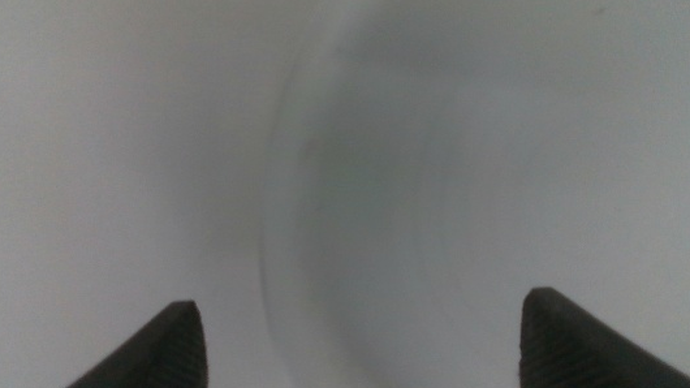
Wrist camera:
Operator: the depth at point x=61, y=72 (centimetres)?
Robot: 12.9
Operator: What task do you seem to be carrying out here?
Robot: Possibly reaching toward a pale, rounded object
Operator: What depth does the camera see the white bowl @ x=518, y=152 at (centimetres)?
Robot: 15.3
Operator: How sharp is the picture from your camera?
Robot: Quite blurry and low in contrast
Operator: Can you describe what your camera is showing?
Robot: Two dark gripper fingers show at the bottom edge, in front of a blurry, pale grey-white round object with a curved rim on a plain light surface.
Operator: Looking at this photo, what's the depth of point x=357, y=242 (centimetres)?
Robot: 14.4
Operator: Need to know the nearer one: point x=327, y=81 or point x=608, y=257.
Robot: point x=327, y=81
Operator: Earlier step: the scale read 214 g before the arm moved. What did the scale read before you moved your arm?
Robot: The scale read 214 g.
